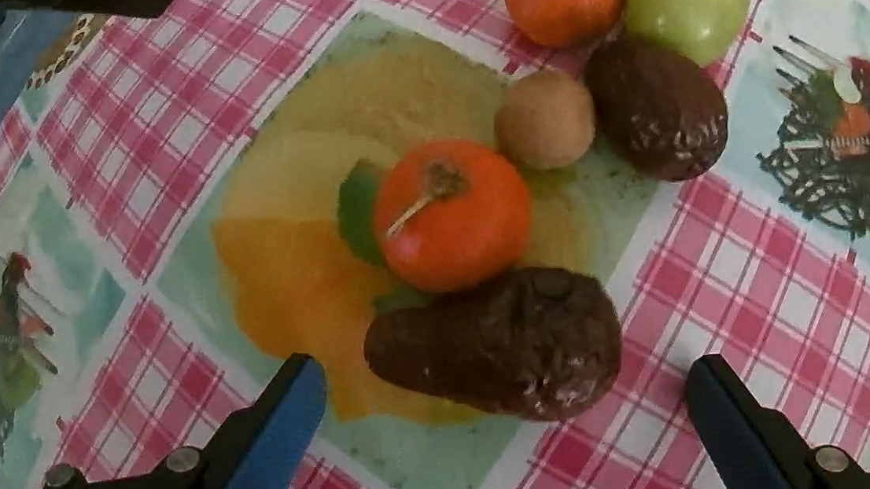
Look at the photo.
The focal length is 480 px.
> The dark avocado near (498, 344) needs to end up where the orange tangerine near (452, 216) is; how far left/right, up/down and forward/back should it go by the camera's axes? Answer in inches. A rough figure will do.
Left: 0 in, up: 1 in, forward: 0 in
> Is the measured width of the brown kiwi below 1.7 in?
Yes
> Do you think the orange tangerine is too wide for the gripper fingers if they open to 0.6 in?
Yes
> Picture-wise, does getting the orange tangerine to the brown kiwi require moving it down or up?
Up
